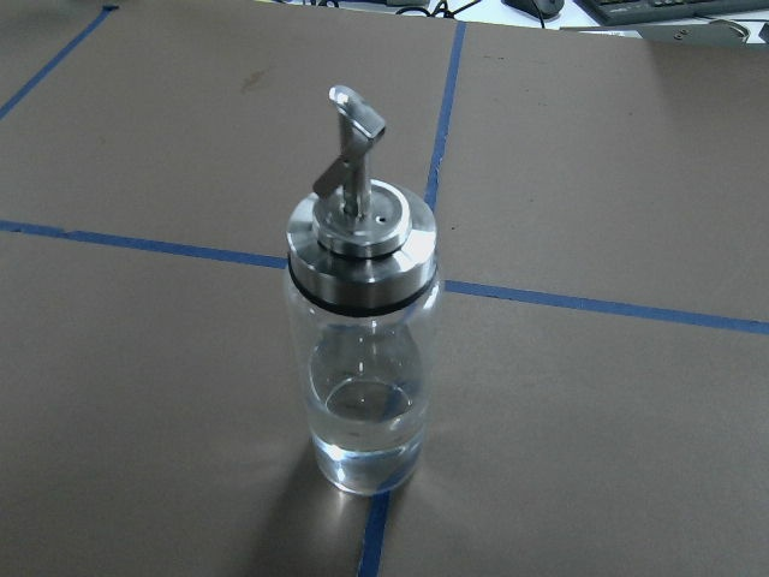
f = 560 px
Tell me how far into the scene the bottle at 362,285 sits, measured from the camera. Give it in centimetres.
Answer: 18.2 cm
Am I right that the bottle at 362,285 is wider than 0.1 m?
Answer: nope
